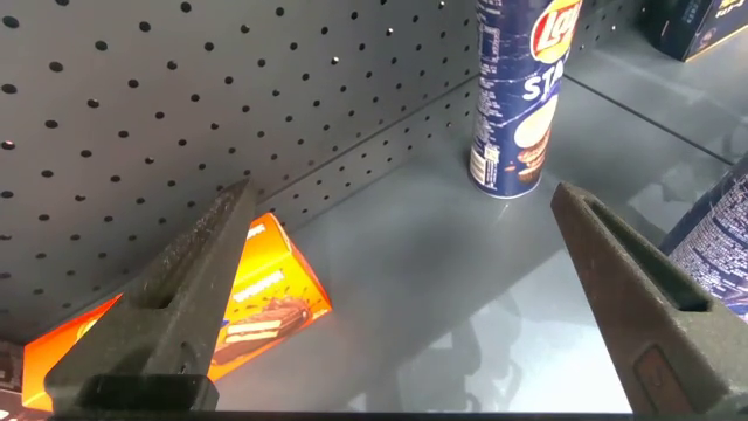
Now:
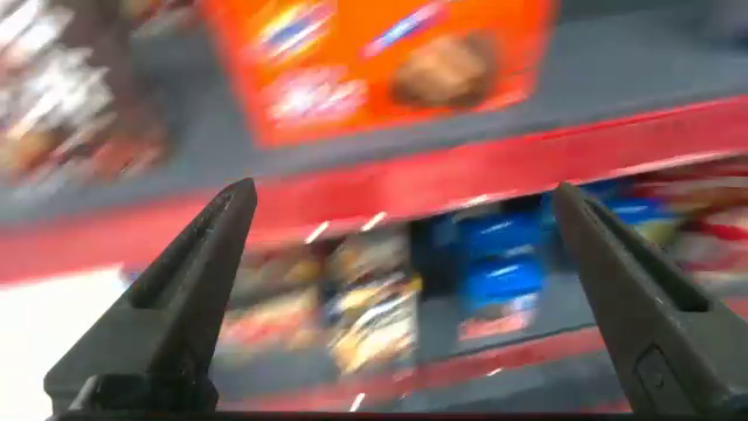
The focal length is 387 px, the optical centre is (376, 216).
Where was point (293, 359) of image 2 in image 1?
out of view
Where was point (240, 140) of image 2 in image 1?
out of view
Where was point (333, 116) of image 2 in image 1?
out of view
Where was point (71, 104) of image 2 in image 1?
out of view
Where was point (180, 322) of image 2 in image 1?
on the gripper
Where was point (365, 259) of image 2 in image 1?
out of view
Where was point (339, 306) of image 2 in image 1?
out of view
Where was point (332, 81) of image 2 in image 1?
out of view
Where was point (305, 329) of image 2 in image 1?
out of view
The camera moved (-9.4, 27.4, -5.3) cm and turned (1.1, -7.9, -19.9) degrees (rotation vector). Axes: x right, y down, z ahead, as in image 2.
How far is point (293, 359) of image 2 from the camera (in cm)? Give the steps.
In image 1: out of view, so can't triangulate
Estimated depth ≈ 56.0 cm
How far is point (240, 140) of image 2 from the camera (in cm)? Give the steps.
In image 1: out of view, so can't triangulate
Estimated depth ≈ 25.6 cm
